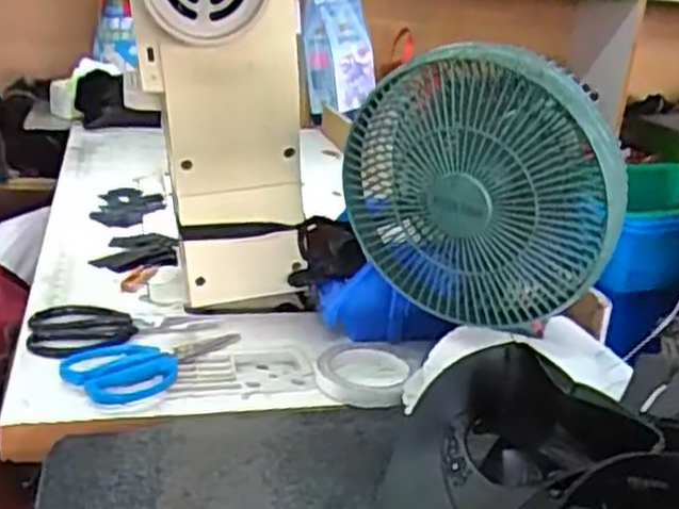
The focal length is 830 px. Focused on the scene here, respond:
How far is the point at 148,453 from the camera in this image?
652 millimetres

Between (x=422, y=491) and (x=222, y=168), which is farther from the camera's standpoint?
(x=222, y=168)

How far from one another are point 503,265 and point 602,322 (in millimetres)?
204

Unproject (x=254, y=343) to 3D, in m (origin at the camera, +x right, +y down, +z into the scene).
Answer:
(-0.088, 0.092, 0.858)

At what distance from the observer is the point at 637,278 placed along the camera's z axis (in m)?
1.858

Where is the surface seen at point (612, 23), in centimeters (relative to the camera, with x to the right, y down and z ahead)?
(89.7, -75.8, 271.8)

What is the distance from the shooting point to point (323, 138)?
1775 mm

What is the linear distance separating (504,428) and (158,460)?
10.46 inches

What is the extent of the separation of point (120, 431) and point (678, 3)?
223.6 cm

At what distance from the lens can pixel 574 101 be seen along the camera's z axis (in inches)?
23.49

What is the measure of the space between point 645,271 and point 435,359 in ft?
4.125

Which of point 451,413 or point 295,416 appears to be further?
point 295,416

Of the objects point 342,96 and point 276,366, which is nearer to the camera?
point 276,366

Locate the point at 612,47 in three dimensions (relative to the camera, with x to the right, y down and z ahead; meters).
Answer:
(0.712, -0.541, 2.158)

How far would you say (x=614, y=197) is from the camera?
63.6 centimetres

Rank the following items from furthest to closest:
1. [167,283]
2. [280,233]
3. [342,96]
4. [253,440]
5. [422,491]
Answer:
[342,96] → [167,283] → [280,233] → [253,440] → [422,491]

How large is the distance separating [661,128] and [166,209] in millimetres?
1906

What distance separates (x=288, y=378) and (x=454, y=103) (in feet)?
1.006

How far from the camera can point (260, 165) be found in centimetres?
86.4

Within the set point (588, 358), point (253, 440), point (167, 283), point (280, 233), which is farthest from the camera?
point (167, 283)

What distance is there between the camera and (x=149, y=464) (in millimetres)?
633

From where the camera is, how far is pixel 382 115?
73.3 centimetres

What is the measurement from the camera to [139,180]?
1340 mm
